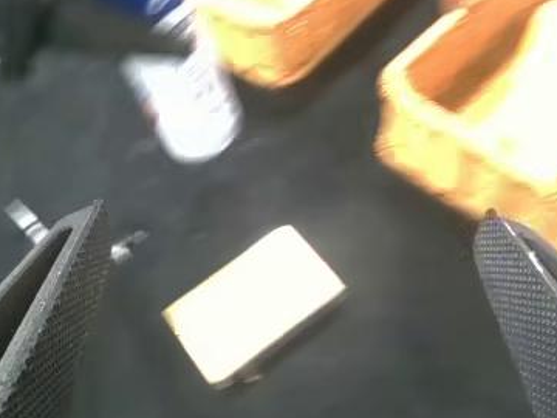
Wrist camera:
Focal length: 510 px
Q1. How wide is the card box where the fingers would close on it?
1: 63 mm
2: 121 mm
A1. 1

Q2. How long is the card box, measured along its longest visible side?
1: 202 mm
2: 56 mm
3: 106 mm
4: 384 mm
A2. 3

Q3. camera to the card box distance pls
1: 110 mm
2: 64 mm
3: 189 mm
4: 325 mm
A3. 4

